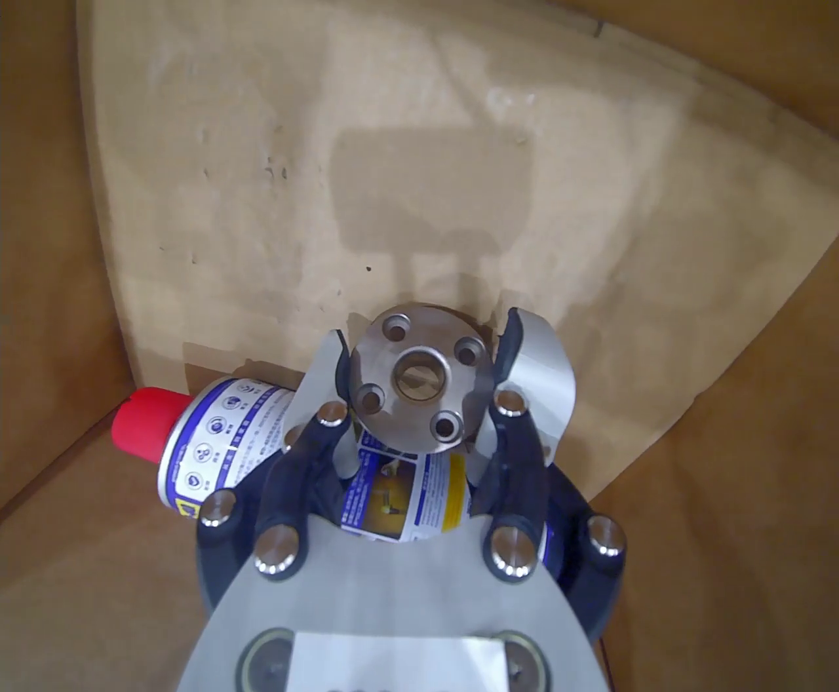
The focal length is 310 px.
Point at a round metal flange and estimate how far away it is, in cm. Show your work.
Pixel: (415, 359)
Endpoints: (422, 305), (422, 453)
Size in the image = 453 - 305 = 148 px
True size ≈ 5.4 cm
Depth = focal length * true size / size in the image = 310 * 5.4 / 148 = 11.3 cm
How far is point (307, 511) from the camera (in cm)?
6.9
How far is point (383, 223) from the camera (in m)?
0.12
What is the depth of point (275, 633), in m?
0.05
